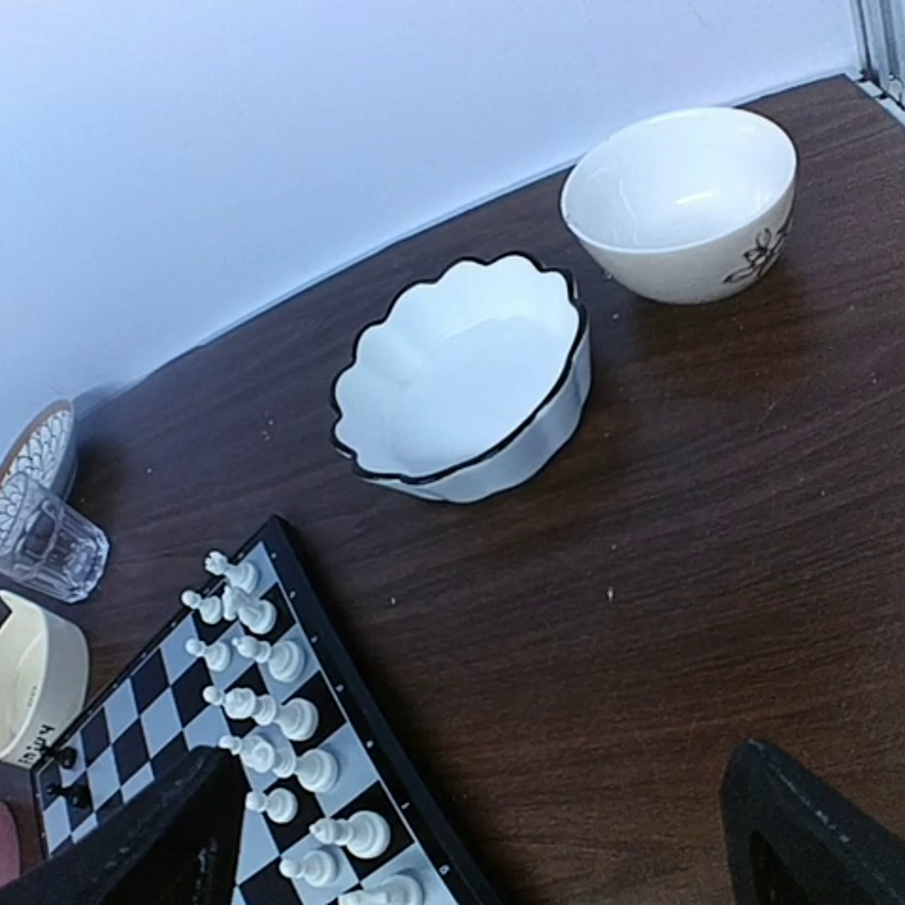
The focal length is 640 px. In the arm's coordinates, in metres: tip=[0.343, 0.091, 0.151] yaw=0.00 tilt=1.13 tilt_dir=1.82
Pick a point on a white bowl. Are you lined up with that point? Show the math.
White bowl: pixel (679, 202)
Spot straight below the gripper: (672, 821)
Error right in the image ≈ 0.068 m
Error up in the image ≈ 0.286 m
Image right, in the arm's axes = (cos(yaw), sin(yaw)) = (cos(0.00), sin(0.00)) = (1.000, 0.000)
Image up, in the arm's axes = (-sin(yaw), cos(yaw)) = (0.000, 1.000)
Move = error right * image right + error up * image up = 0.068 * (1.000, 0.000) + 0.286 * (0.000, 1.000) = (0.068, 0.286) m
Target = tip + move = (0.343, 0.091) + (0.068, 0.286) = (0.411, 0.377) m
Length of the move = sqrt(0.068^2 + 0.286^2) = 0.294 m
Lined up (within 0.02 m)? 0.294 >= 0.02, so no
